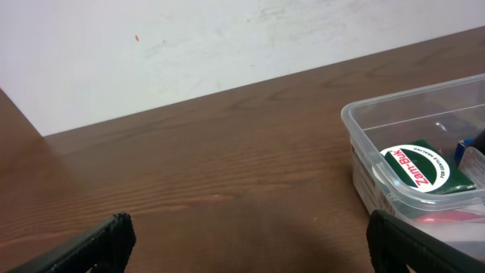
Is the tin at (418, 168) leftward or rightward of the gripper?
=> Looks like right.
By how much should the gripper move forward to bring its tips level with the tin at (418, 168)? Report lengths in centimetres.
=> The tin at (418, 168) is 11 centimetres ahead.
